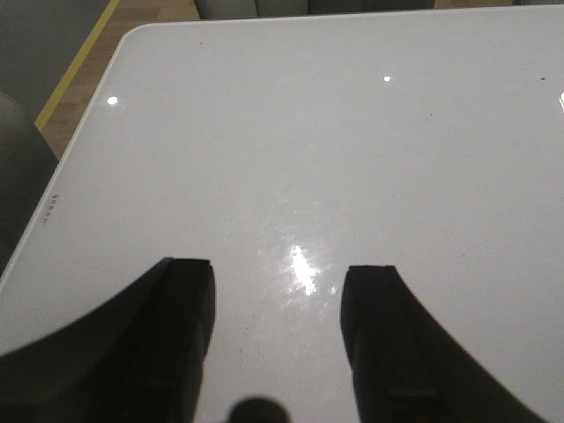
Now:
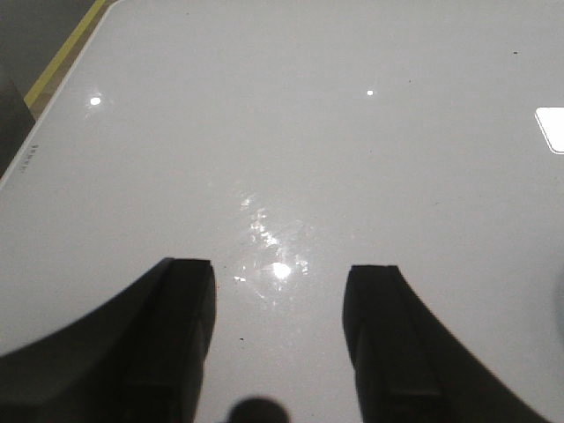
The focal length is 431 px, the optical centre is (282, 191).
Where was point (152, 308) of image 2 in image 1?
on the gripper
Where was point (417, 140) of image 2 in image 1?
[442, 177]
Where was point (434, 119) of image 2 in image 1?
[459, 152]
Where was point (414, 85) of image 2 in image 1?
[437, 114]
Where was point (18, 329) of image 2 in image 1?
hidden
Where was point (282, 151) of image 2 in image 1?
[303, 193]
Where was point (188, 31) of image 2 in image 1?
[202, 60]
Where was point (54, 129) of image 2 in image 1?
[75, 175]
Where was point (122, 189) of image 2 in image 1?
[144, 240]
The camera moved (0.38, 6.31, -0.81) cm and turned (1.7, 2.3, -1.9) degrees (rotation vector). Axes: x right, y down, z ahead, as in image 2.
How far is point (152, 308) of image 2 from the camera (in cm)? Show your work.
Same point in image 1: it moves with the camera, so can't triangulate
Estimated depth ≈ 9.4 cm
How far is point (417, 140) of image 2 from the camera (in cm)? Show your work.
Same point in image 1: (442, 177)
Lens distortion: small
Without the rotation = (442, 177) rotated by (-1.7, -2.3, 1.9) degrees = (423, 195)
Parallax in y = 195 - 140 = 55 px
Pixels from centre = 195 - 191 = 4 px
Depth = (focal length × move down - pixels from centre × move ahead) / parallax = (431 × 6.31 - 4 × (-0.81)) / 55 = (2719.61 - (-3.24)) / 55 = 2722.85 / 55 = 49.5 cm
